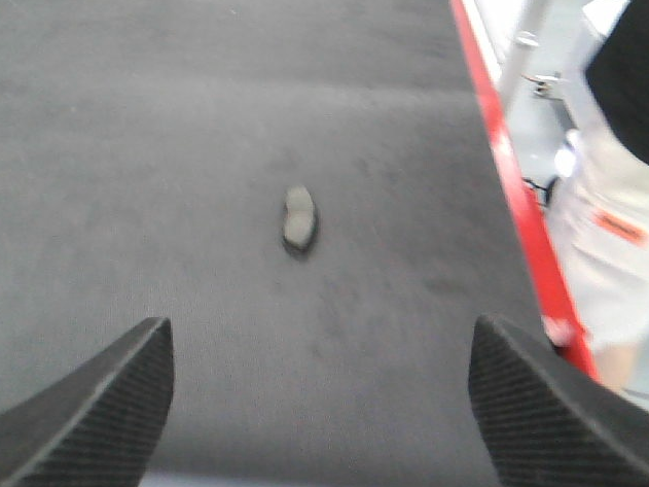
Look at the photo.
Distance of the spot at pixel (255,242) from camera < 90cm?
yes
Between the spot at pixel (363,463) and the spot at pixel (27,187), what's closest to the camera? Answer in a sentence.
Of the spot at pixel (363,463) and the spot at pixel (27,187), the camera is closer to the spot at pixel (363,463).
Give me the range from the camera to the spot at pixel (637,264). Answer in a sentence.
From the lens, the spot at pixel (637,264) is about 64.3cm away.
